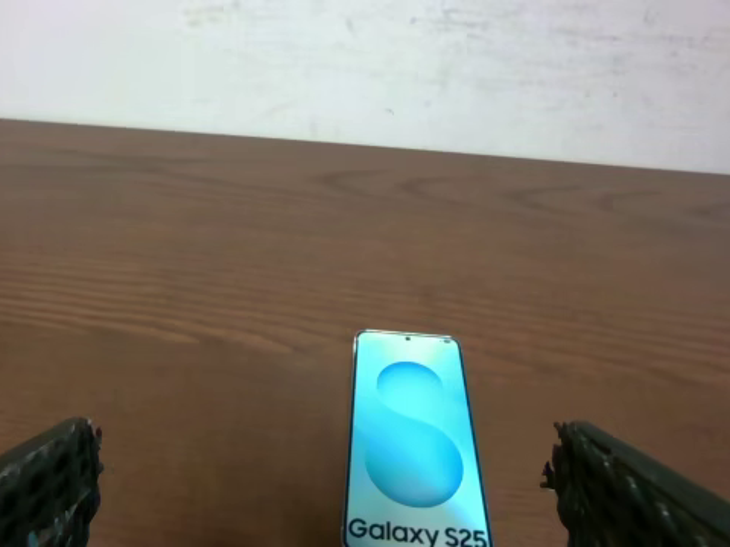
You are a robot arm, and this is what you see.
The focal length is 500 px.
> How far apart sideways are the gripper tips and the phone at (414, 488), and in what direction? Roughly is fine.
5 cm right
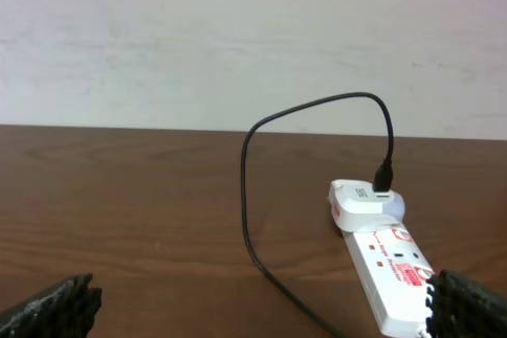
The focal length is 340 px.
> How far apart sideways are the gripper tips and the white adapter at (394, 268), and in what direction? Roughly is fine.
12 cm right
